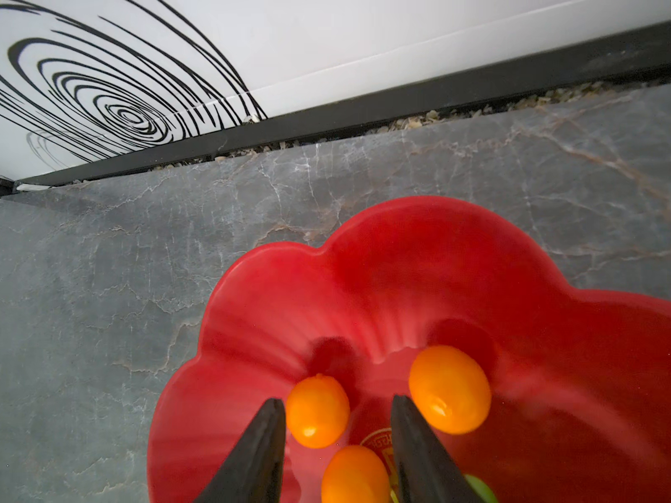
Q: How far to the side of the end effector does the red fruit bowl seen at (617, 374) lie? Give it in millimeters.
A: Right 90 mm.
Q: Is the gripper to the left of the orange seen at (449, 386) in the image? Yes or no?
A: Yes.
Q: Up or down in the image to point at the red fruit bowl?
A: Up.
